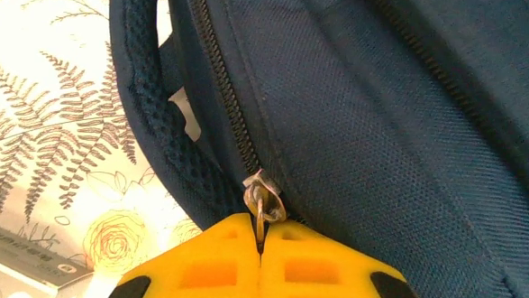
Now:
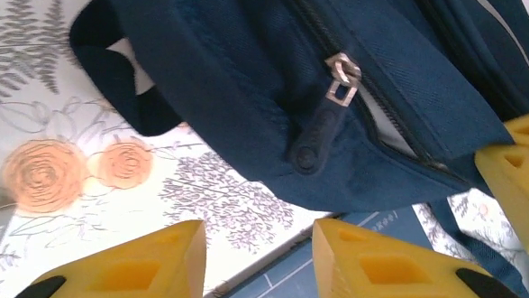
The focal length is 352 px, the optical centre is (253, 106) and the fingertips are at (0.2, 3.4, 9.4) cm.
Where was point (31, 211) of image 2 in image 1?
[105, 281]
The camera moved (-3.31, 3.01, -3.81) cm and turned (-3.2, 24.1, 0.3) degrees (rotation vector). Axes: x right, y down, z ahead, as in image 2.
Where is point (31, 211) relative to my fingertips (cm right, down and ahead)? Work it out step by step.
In image 1: (105, 281)
Lens distortion: small
With the camera's turn undone = (105, 281) rotated by (3.2, -24.1, -0.3) degrees = (-112, 313)
Disparity in x = -112 − 31 = -143 px
Pixels from centre = -112 − 253 = -365 px
Depth = (focal length × move right − pixels from centre × move ahead) ÷ disparity = (352 × (-3.31) − (-365) × (-3.81)) ÷ (-143) = (-1165.12 − 1390.65) ÷ (-143) = -2555.77 ÷ (-143) = 17.9 cm
Right of the camera ≈ -11.5 cm
Down from the camera ≈ 5.4 cm
Offset = (right, down, depth) − fingertips = (-11.5, 5.4, 17.9) − (0.2, 3.4, 9.4) = (-11.7, 2.0, 8.5) cm
Is that point where the fingertips would close? no
